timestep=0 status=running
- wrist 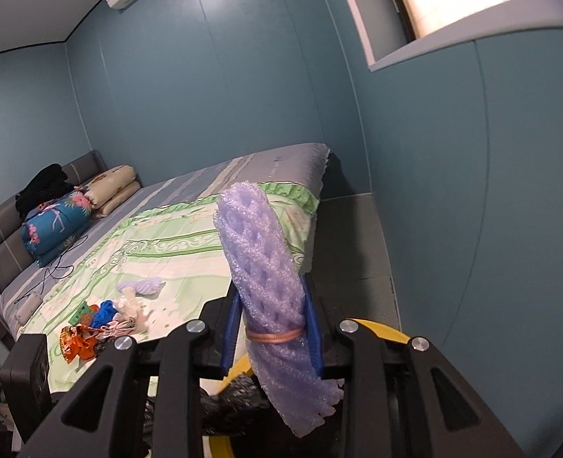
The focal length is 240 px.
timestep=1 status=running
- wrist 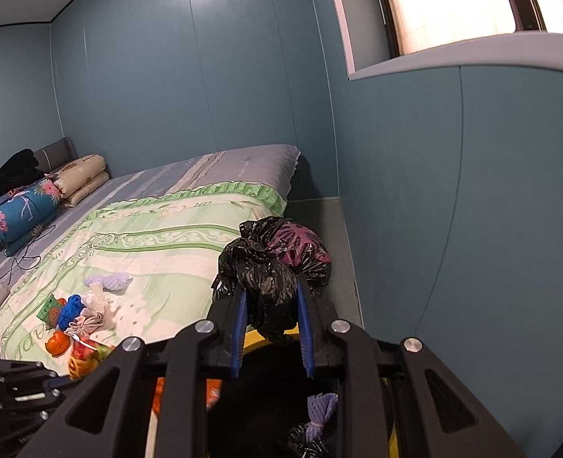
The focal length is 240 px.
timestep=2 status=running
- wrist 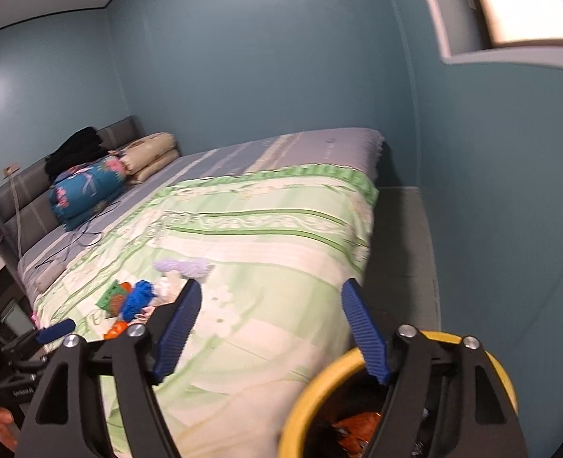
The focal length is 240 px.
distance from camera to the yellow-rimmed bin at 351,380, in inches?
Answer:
9.9
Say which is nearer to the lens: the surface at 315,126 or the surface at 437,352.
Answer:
surface at 437,352
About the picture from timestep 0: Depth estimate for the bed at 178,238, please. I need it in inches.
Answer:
29.5
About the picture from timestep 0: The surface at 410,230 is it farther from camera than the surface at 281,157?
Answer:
nope
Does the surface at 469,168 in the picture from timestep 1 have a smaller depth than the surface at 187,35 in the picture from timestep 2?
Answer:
yep
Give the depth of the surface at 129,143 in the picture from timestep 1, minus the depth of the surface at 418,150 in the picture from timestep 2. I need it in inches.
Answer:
13.6
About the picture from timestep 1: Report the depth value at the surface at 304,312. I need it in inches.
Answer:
3.6
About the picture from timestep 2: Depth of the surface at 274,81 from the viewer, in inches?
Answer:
59.1
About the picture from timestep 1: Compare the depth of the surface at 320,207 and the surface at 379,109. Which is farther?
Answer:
surface at 320,207
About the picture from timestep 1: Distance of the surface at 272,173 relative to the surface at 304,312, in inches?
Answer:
42.7
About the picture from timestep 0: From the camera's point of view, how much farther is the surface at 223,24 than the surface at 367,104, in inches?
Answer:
9.6
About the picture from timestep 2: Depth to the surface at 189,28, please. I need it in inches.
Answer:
54.3
